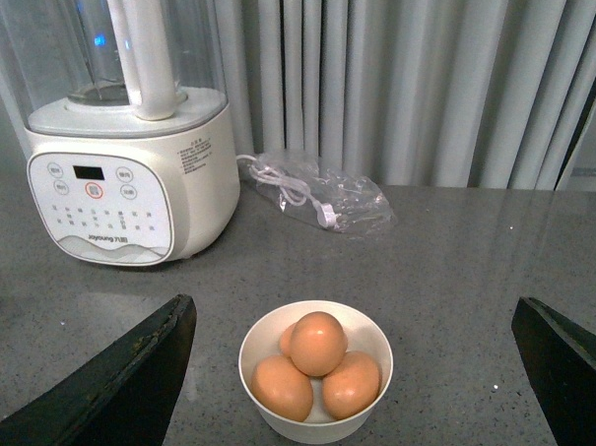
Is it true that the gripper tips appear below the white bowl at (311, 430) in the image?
nope

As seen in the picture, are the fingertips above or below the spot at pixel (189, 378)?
above

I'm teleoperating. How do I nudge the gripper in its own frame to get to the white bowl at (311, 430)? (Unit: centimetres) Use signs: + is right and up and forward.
-1.1, -18.5, 8.1

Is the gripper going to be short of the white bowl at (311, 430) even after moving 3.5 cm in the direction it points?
yep

